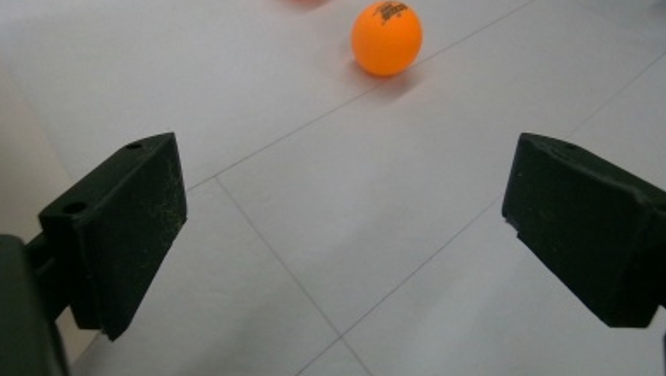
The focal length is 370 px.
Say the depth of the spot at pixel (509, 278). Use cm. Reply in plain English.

The range from the camera to the spot at pixel (509, 278) is 15.7 centimeters.

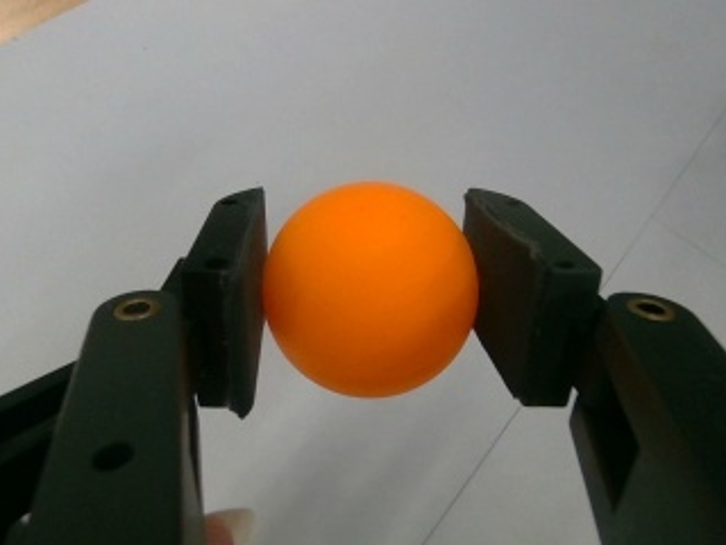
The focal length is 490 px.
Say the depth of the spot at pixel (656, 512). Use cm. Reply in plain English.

The range from the camera to the spot at pixel (656, 512) is 6.0 centimeters.

